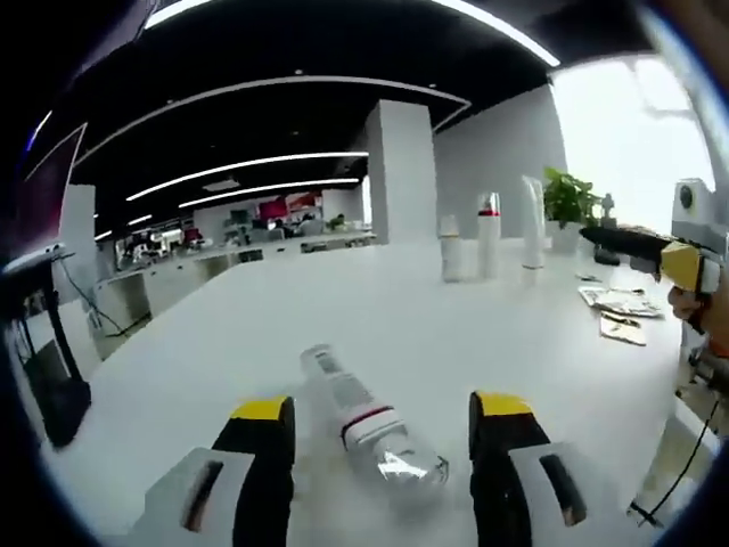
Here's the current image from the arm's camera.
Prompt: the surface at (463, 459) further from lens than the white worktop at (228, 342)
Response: nope

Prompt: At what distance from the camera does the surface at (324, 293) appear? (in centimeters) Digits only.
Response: 39.8

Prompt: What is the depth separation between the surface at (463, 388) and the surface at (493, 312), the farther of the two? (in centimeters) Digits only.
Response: 11.9

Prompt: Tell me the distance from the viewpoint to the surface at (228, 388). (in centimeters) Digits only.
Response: 15.3

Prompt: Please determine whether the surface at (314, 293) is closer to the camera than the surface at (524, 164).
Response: yep

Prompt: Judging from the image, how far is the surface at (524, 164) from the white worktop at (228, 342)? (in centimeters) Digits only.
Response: 297.6

